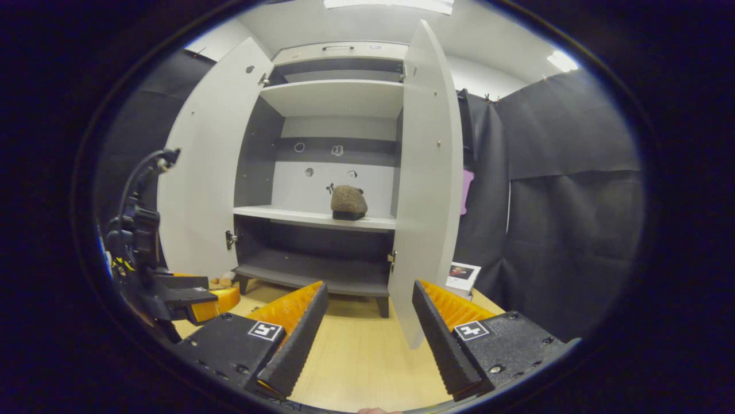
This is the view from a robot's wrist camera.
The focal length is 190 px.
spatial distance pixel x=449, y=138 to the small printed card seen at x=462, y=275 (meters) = 0.59
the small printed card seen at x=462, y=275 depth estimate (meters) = 0.57
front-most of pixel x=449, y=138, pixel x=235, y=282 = pixel x=449, y=138
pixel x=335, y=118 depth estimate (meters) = 0.68
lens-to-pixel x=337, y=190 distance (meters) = 0.40
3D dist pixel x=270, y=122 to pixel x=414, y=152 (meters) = 0.59
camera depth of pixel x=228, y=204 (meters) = 0.40
